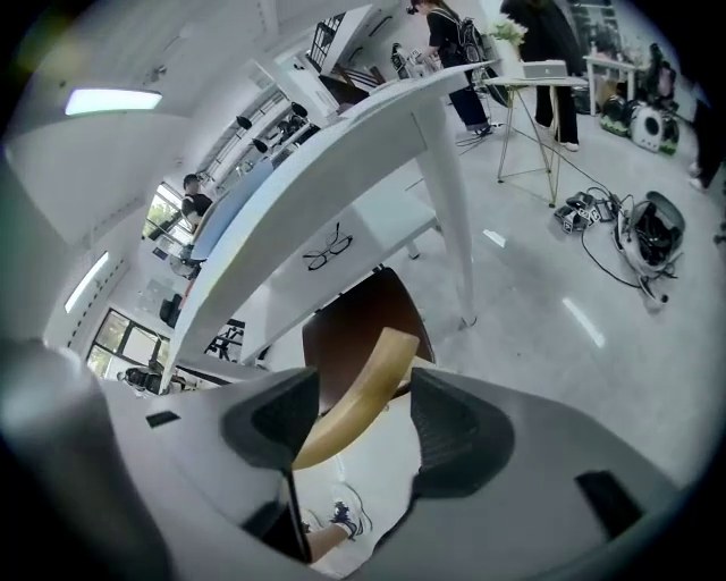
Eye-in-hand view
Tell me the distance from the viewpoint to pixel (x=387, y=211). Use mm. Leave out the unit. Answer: 373
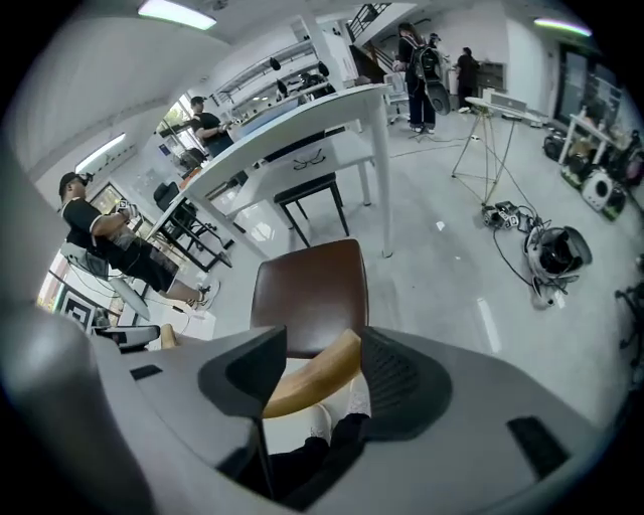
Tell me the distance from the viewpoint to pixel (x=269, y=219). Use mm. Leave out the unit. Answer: 1531
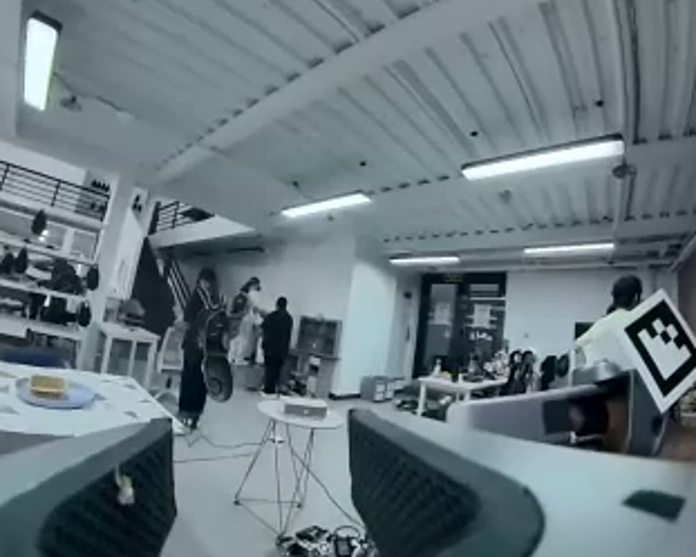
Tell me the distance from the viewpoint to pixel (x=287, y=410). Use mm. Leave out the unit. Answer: 1738
